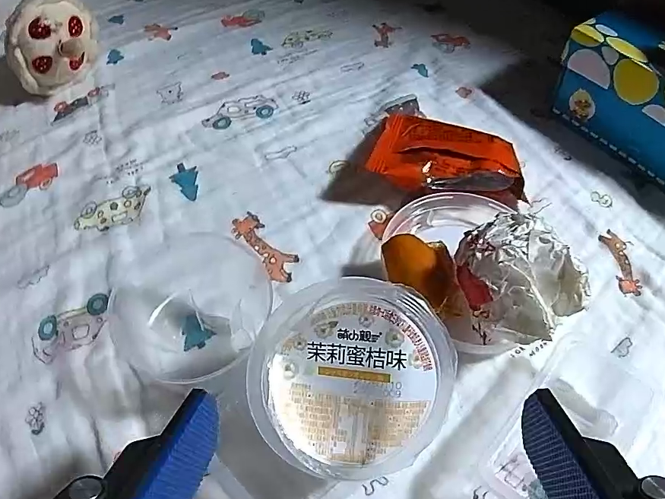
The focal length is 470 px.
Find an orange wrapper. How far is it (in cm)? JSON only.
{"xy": [419, 154], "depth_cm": 26.0}
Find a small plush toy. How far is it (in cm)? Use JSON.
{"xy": [48, 31], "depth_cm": 25.6}
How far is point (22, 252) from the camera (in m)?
0.219
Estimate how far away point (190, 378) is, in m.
0.195
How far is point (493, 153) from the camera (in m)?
0.257
